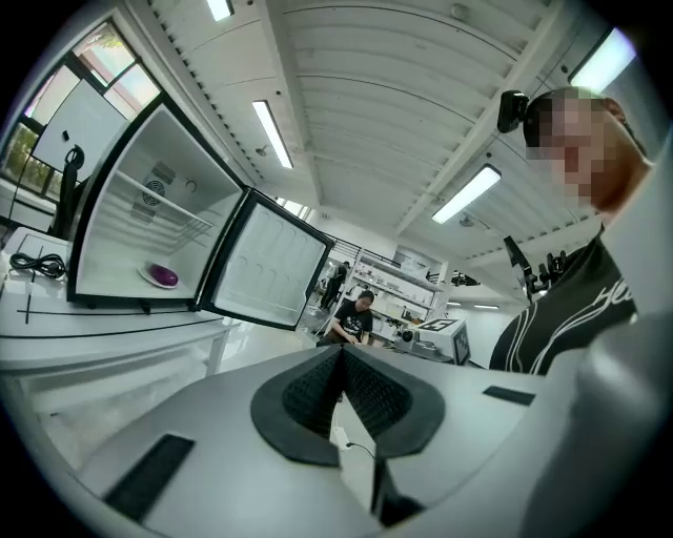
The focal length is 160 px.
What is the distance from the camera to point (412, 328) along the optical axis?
0.246m

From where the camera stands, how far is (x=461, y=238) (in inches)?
105.19

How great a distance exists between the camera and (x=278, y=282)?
609 mm

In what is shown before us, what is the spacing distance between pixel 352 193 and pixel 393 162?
4.061 feet

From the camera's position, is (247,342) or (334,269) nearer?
(247,342)

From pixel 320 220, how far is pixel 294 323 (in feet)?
12.751

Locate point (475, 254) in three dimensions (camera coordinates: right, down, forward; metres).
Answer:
(3.070, -0.290, 2.893)

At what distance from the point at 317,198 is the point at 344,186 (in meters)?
0.770

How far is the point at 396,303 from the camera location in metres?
2.993

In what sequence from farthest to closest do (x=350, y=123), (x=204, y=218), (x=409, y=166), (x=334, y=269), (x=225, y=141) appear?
1. (x=334, y=269)
2. (x=225, y=141)
3. (x=409, y=166)
4. (x=350, y=123)
5. (x=204, y=218)

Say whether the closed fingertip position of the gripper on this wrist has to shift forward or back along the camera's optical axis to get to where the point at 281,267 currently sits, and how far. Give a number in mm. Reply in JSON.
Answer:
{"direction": "forward", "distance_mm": 499}

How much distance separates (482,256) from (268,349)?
14.066ft

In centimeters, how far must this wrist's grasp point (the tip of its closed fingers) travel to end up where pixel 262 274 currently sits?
54.2

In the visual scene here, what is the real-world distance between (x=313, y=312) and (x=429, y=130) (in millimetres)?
3969

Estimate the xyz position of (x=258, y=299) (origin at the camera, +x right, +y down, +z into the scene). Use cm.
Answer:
(-30.3, 12.2, 56.0)

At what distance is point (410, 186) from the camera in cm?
218.8

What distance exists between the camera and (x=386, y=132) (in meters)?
1.503

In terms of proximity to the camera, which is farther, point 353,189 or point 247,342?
point 353,189

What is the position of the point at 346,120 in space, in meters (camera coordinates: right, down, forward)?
(0.103, -1.807, 1.528)

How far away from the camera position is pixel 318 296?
444.8 cm

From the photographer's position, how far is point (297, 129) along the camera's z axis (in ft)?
5.547

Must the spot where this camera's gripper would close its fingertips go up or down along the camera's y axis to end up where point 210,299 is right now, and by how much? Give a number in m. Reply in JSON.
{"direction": "down", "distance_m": 0.056}

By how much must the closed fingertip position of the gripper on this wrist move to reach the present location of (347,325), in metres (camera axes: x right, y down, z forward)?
(0.107, 0.644, 1.750)

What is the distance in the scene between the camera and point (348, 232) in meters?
4.114

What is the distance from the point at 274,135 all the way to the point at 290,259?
211.6cm

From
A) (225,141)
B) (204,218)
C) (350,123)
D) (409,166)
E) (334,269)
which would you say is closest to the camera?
(204,218)

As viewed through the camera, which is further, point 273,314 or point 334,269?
point 334,269
